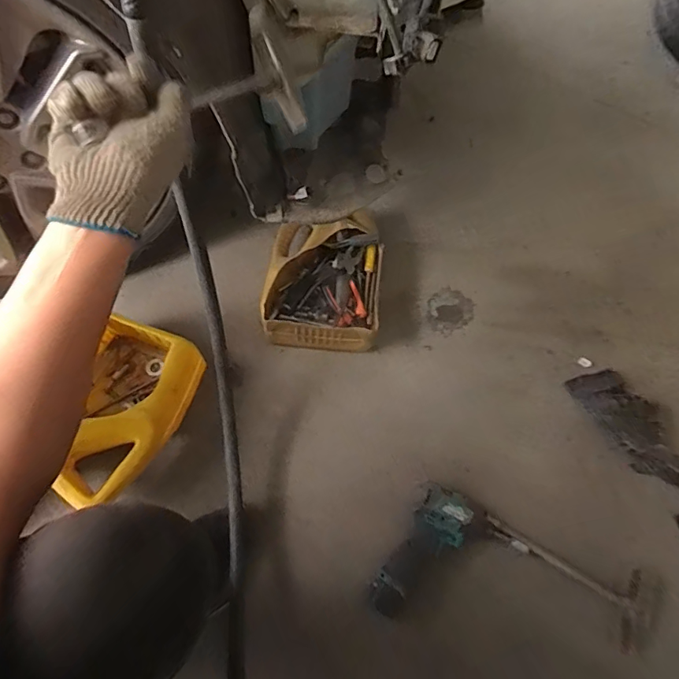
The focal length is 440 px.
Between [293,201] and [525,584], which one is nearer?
[293,201]

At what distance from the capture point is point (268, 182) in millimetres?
670

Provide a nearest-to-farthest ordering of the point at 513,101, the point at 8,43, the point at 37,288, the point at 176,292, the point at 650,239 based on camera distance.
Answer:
the point at 37,288 → the point at 8,43 → the point at 176,292 → the point at 650,239 → the point at 513,101

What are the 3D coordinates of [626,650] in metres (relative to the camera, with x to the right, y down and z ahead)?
(0.416, 0.450, 0.642)

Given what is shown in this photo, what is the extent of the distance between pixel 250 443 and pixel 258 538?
15.1 centimetres

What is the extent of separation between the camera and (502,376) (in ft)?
2.70

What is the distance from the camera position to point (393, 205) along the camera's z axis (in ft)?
3.25

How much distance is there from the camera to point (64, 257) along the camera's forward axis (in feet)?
1.05

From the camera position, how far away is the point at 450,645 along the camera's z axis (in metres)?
0.86

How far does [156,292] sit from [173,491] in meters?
0.39

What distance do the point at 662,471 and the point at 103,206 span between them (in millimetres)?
895

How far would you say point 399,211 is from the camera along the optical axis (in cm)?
98.7

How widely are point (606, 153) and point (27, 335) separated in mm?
1238

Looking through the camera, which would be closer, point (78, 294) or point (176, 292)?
point (78, 294)

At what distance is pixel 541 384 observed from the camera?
0.84 metres

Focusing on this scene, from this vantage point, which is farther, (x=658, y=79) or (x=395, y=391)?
(x=658, y=79)

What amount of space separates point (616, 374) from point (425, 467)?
40.5cm

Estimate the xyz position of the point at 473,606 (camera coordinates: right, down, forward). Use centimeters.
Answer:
(27.7, 55.4, 92.0)

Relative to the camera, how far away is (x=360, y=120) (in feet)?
2.46

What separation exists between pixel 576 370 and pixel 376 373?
38.1 centimetres

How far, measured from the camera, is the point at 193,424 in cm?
77.6

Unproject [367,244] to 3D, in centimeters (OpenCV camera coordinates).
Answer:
(5.4, -18.2, 84.9)

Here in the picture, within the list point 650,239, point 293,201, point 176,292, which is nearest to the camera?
point 293,201
